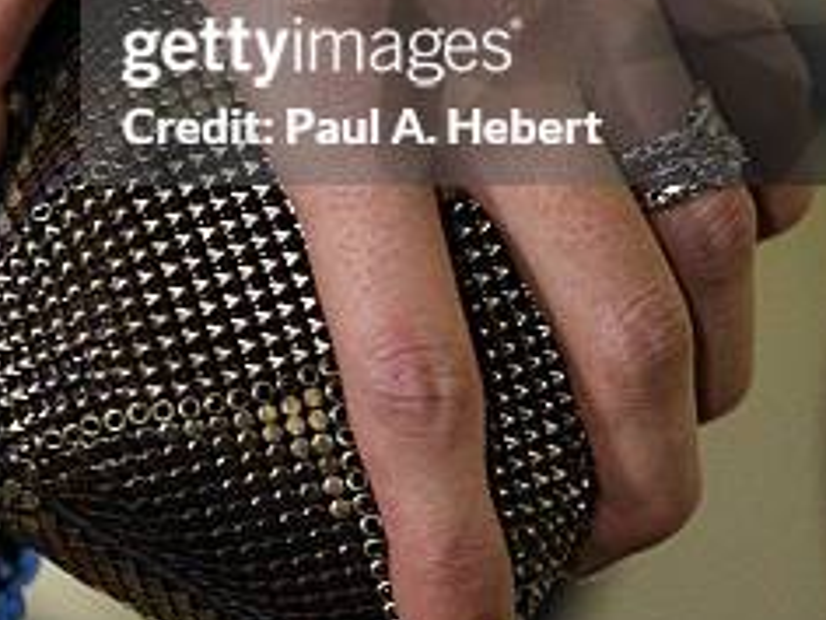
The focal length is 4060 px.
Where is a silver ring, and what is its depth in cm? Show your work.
Pixel: (684, 159)
Endpoints: (635, 187), (729, 131)
Apparent size = √((729 - 635)² + (187 - 131)²) = 109 px
Actual size ≈ 1.5 cm
Distance = focal length × actual size / apparent size = 4060 × 1.5 / 109 = 55.9 cm
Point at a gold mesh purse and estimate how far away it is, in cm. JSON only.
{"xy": [208, 397], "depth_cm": 55.4}
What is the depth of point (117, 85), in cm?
55.0
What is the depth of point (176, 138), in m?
0.552
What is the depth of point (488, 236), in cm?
54.6
